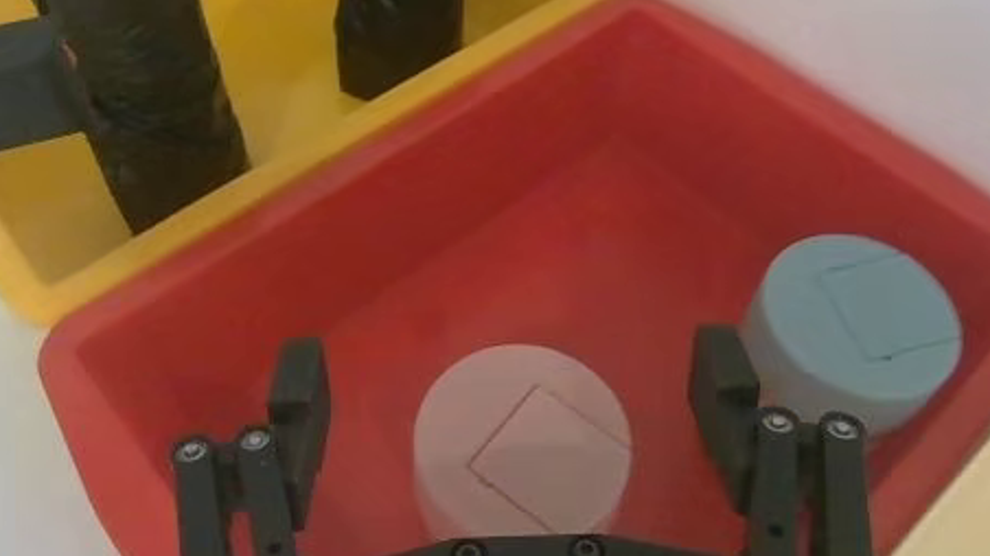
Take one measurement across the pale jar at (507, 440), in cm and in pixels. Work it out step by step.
Real size ≈ 4.8 cm
Edges: (416, 443), (630, 437)
Size in pixels = √((630 - 416)² + (443 - 437)²) = 214 px
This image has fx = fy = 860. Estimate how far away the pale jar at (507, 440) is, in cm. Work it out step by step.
Distance = focal length · real size / size in pixels = 860 · 4.8 / 214 = 19.3 cm
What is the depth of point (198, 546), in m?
0.127
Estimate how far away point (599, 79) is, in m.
0.327
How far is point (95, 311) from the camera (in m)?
0.227
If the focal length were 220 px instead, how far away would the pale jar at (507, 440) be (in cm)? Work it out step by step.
Distance = focal length · real size / size in pixels = 220 · 4.8 / 214 = 4.9 cm
